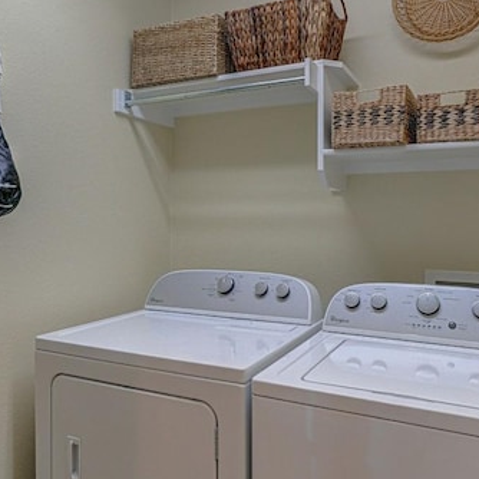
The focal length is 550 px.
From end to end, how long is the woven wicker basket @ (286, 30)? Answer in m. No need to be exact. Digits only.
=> 0.4
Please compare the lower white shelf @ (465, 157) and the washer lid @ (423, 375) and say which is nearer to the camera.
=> washer lid
